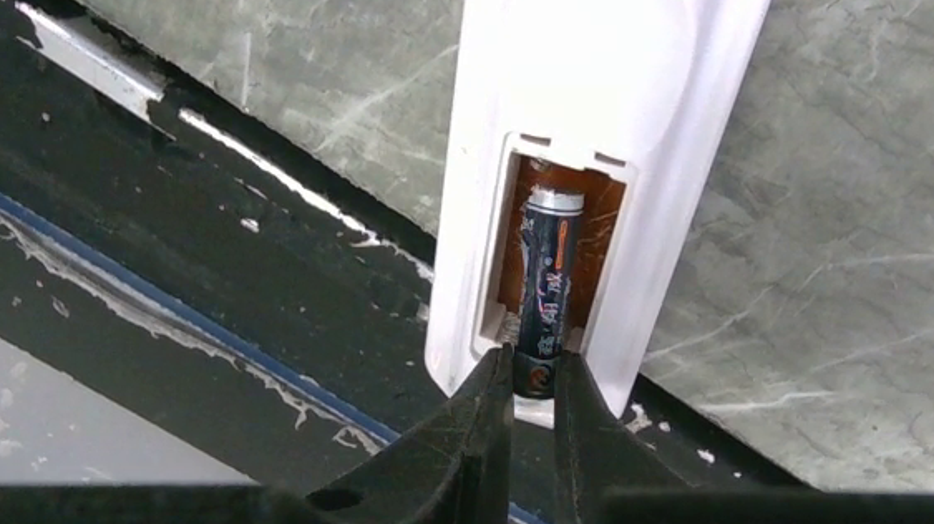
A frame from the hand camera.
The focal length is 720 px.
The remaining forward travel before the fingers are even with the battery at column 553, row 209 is 10 millimetres.
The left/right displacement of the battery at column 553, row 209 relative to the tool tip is 4 millimetres to the right.
